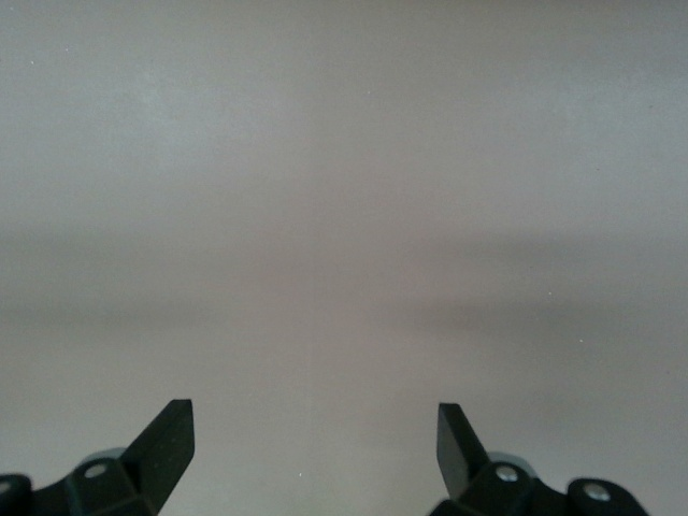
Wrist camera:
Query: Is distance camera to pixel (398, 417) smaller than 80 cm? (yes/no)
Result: Yes.
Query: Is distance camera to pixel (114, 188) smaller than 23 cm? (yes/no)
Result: No.
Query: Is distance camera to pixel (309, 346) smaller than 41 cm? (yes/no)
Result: No.
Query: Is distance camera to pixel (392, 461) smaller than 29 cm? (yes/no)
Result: No.
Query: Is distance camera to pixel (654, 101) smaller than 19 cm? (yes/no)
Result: No.
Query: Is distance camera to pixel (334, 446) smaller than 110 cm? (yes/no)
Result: Yes.
